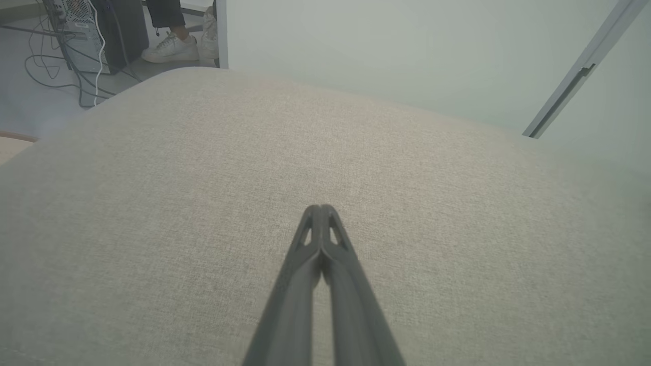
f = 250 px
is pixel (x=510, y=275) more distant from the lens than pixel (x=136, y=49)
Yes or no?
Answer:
No
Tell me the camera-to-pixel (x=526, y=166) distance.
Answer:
0.362 meters
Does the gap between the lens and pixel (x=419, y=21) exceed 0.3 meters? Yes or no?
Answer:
Yes
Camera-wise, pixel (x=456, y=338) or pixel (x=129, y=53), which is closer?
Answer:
Pixel (x=456, y=338)
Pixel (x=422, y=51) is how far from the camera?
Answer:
0.694 meters
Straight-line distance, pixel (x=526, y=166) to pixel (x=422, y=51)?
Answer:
0.494 meters
